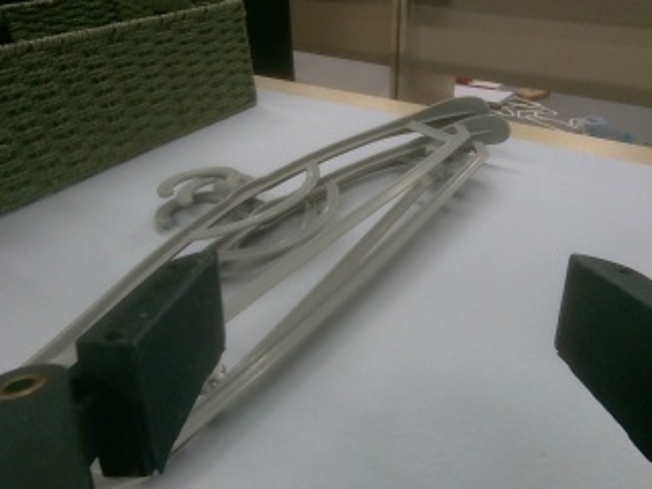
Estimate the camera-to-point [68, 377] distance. approximately 6.6 centimetres
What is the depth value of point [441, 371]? approximately 22.7 centimetres
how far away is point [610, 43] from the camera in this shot approximately 136.0 centimetres
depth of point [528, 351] approximately 23.2 centimetres
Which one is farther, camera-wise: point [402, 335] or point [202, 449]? point [402, 335]
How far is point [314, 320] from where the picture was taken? approximately 25.8 centimetres
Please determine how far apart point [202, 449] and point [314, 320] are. approximately 8.8 centimetres
